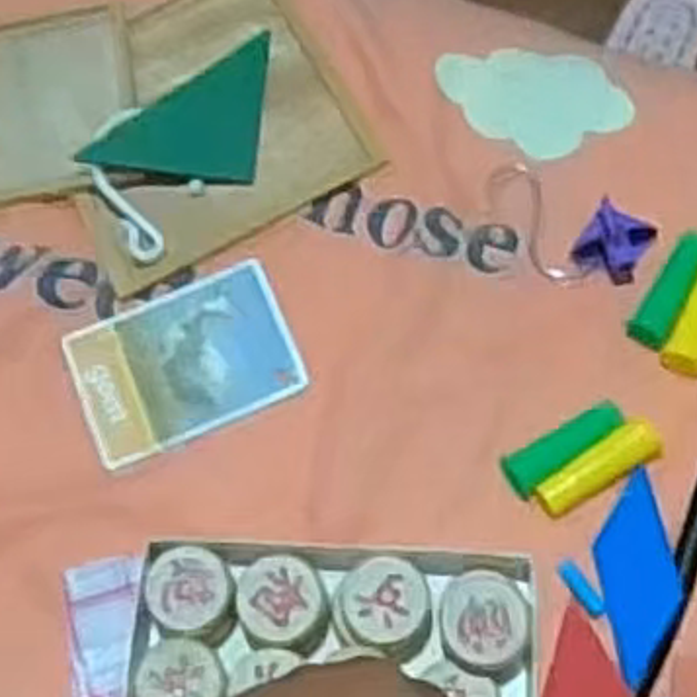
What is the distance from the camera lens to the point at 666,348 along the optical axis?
0.589 meters

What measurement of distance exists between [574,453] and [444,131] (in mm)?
174

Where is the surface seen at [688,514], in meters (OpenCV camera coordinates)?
(0.143, 0.070, 0.553)

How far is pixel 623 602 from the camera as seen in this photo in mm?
546

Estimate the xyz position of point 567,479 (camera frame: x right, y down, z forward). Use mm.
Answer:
(95, 56, 567)

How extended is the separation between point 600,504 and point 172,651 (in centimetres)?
19.0

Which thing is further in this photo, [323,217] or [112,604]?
[323,217]

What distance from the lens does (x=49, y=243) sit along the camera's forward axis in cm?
63.4

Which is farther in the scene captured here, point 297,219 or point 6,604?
point 297,219

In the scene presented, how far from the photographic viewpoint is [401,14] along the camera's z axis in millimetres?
673

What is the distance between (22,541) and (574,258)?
11.03 inches

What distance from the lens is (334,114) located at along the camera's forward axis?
645mm

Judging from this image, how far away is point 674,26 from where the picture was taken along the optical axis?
3.789 ft

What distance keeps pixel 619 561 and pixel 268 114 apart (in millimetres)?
274

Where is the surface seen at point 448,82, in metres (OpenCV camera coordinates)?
(0.050, -0.133, 0.649)

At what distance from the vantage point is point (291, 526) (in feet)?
1.874

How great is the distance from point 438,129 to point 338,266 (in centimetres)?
8.6

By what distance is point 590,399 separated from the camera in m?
0.584

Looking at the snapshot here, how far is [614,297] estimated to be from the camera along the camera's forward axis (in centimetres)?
60.1

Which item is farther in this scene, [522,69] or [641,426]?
[522,69]

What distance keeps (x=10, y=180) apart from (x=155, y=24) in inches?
4.28
